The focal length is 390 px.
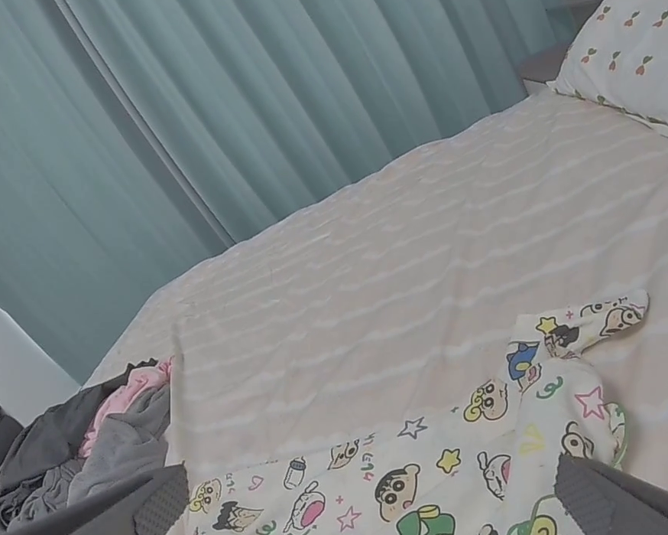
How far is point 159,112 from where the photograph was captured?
1433mm

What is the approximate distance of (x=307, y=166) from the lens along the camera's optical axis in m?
1.517

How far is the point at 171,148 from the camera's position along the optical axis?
1503 mm

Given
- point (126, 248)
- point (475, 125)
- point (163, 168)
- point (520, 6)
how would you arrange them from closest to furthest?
point (475, 125)
point (520, 6)
point (163, 168)
point (126, 248)

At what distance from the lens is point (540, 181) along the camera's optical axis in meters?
0.596

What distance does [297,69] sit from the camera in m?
1.330

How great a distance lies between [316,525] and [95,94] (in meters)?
1.720

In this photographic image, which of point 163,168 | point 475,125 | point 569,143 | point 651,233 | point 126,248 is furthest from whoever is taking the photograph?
point 126,248

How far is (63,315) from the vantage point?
210.4 cm

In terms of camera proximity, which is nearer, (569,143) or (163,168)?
(569,143)

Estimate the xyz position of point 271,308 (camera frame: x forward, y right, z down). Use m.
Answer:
(0.797, -0.126, 0.083)

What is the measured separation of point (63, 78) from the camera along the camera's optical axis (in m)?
1.380

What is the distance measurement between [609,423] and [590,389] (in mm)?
28

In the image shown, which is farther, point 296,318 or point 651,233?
point 296,318

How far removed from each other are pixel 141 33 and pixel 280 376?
1409 mm

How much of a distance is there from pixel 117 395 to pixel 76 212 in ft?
4.540

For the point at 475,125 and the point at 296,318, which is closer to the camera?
the point at 296,318

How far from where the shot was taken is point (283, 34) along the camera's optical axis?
4.169 ft

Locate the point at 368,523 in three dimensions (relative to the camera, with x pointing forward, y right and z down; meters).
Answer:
(0.307, 0.028, 0.223)

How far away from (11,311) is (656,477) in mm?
2959

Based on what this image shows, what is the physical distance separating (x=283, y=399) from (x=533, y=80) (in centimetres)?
129.4

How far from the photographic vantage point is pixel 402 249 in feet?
2.246

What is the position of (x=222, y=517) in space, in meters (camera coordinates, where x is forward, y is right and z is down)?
(0.383, -0.125, 0.271)
